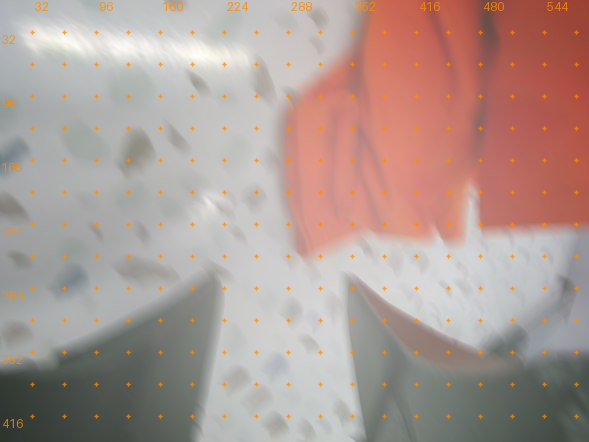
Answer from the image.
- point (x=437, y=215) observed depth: 10 inches
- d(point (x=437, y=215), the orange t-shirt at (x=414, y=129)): 3 inches
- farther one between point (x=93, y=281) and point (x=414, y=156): point (x=414, y=156)
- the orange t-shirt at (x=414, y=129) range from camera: 9 inches
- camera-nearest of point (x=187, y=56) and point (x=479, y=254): point (x=187, y=56)
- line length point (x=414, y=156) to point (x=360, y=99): 2 inches
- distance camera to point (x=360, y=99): 8 inches
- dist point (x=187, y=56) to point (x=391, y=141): 5 inches
